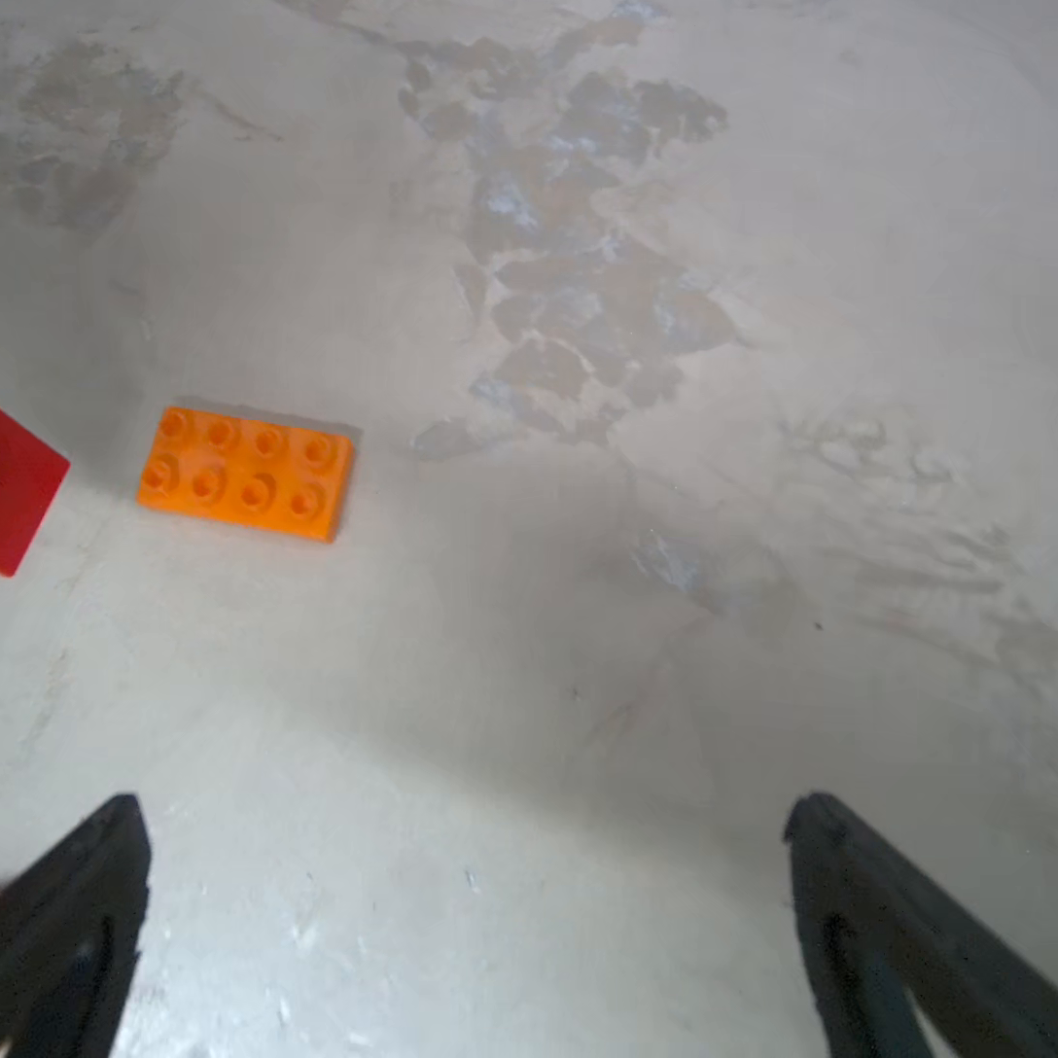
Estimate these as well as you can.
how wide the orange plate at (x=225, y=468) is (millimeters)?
Roughly 31 mm
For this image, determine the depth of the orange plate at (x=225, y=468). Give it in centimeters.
Roughly 21.0 cm
